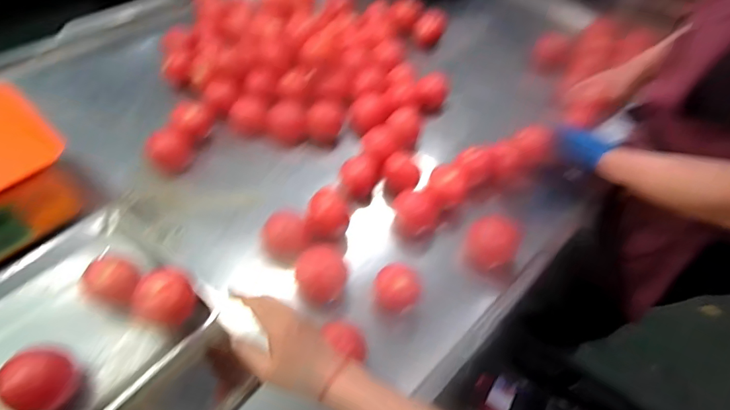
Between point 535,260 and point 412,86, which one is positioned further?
point 412,86

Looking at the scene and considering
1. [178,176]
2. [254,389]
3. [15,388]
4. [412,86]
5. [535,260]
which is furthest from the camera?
[412,86]

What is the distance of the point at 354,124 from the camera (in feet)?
2.85

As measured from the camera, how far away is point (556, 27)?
1.16 metres

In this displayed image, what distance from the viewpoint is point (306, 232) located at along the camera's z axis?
0.69m

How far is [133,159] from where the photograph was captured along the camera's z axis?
2.648ft

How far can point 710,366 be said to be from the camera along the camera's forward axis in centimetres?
133.0

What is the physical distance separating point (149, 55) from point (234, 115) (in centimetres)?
34.6

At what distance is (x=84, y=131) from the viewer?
0.79 metres

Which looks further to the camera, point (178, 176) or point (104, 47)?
point (104, 47)

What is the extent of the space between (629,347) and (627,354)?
0.02m

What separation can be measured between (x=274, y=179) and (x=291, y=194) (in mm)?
42

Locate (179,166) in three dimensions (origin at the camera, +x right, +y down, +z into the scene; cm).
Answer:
(-34.6, -7.2, 79.8)

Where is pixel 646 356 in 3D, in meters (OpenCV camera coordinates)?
(0.912, 0.492, 1.377)

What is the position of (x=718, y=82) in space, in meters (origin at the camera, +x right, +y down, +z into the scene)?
(0.482, -0.166, 0.581)

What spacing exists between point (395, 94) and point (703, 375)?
1334mm

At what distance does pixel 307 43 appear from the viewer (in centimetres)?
87.6

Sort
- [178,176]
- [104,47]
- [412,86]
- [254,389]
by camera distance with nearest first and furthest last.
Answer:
[254,389]
[178,176]
[412,86]
[104,47]

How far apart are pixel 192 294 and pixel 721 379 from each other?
5.250ft

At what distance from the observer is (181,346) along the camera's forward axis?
503 millimetres

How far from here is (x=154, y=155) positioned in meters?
0.76

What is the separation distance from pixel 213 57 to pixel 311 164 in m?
0.32

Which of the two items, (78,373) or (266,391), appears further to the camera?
(266,391)
